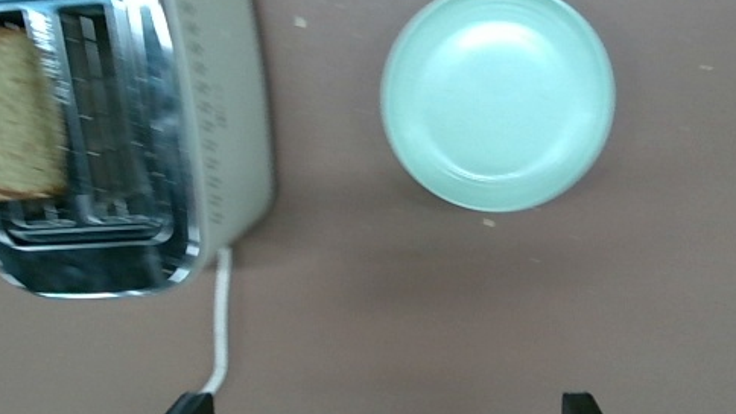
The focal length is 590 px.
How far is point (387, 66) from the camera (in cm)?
51.7
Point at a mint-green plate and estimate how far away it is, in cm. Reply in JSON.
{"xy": [499, 87], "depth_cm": 53.2}
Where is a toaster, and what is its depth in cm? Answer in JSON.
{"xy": [137, 19], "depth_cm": 35.9}
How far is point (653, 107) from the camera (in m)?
0.538
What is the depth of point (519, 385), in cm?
60.6
